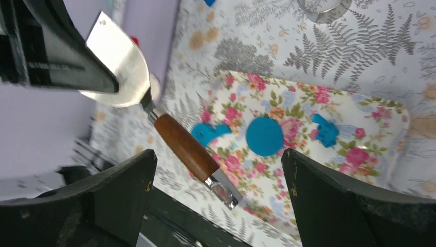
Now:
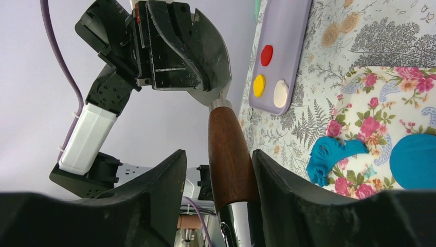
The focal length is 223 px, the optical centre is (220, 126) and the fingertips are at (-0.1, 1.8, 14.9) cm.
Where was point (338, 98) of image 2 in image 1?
[208, 92]
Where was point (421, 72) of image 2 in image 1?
[260, 78]
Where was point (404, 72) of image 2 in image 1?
[251, 77]
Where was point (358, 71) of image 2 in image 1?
[222, 73]
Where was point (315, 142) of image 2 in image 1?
[192, 128]
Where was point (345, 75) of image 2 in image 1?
[213, 75]
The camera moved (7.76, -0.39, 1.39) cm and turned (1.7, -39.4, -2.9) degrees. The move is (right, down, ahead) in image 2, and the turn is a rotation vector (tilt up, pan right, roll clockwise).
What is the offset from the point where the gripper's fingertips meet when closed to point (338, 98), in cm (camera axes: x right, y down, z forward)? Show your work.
Match in image 1: (208, 92)
Lens distortion: small
With the camera's turn undone = (208, 92) rotated by (-1.7, 39.4, 2.9) degrees = (386, 96)
Parallax in x = 386 - 338 = 48 px
Pixels from centre = 386 - 220 = 166 px
Depth = (focal length · move right - pixels from centre · move ahead) / parallax = (223 · 7.76 - 166 · 1.39) / 48 = (1730.48 - 230.74) / 48 = 1499.74 / 48 = 31.2 cm
Right of the camera ≈ 16.7 cm
Down from the camera ≈ -3.9 cm
Offset = (right, down, depth) - fingertips = (16.7, -3.9, 31.2) - (-0.1, 1.8, 14.9) = (16.8, -5.7, 16.3) cm
Is that point where the fingertips would close? no
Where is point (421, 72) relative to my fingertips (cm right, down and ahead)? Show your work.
Match in image 1: (260, 78)
Lens distortion: small
With the camera's turn undone = (260, 78) rotated by (-1.7, 39.4, 2.9) degrees = (485, 71)
Parallax in x = 485 - 421 = 64 px
Pixels from centre = 485 - 220 = 265 px
Depth = (focal length · move right - pixels from centre · move ahead) / parallax = (223 · 7.76 - 265 · 1.39) / 64 = (1730.48 - 368.35) / 64 = 1362.13 / 64 = 21.3 cm
Right of the camera ≈ 19.6 cm
Down from the camera ≈ -5.1 cm
Offset = (right, down, depth) - fingertips = (19.6, -5.1, 21.3) - (-0.1, 1.8, 14.9) = (19.7, -6.9, 6.4) cm
Is that point where the fingertips would close? no
